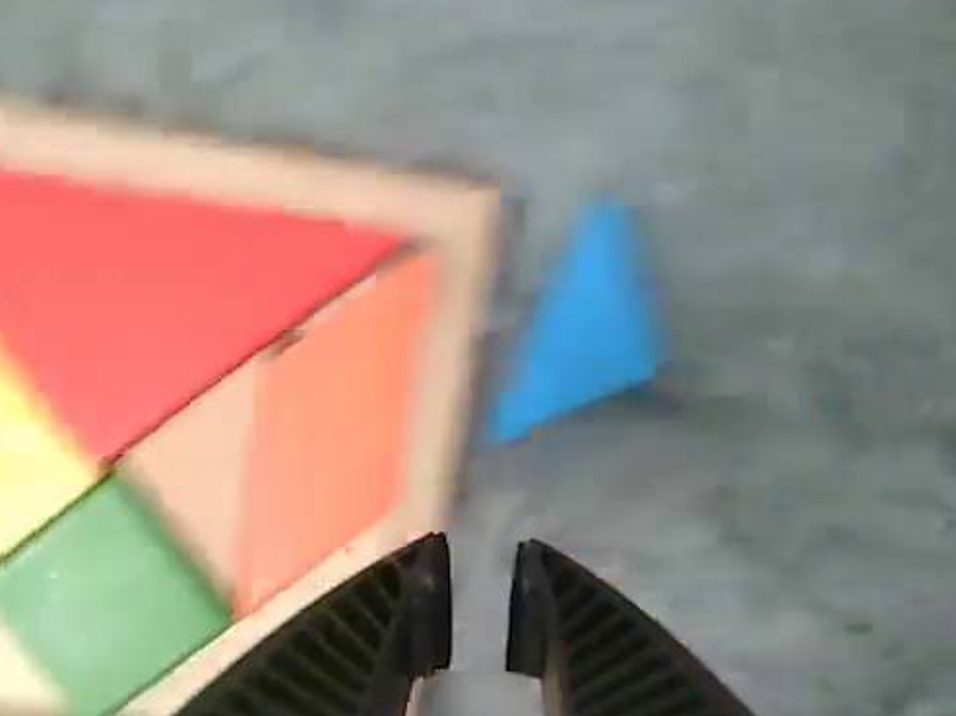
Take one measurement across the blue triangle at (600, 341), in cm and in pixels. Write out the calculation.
Actual span: about 2.4 cm
Opposite edges: (535, 311), (656, 368)
Span in the image = sqrt((656 - 535)^2 + (368 - 311)^2) = 134 px
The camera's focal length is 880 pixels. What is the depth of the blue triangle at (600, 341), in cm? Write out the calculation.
Distance = focal length * actual span / span in the image = 880 * 2.4 / 134 = 15.8 cm
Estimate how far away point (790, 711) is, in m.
0.18
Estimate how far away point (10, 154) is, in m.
0.16
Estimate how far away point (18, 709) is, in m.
0.18
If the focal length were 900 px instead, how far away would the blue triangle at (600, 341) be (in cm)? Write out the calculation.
Distance = focal length * actual span / span in the image = 900 * 2.4 / 134 = 16.1 cm
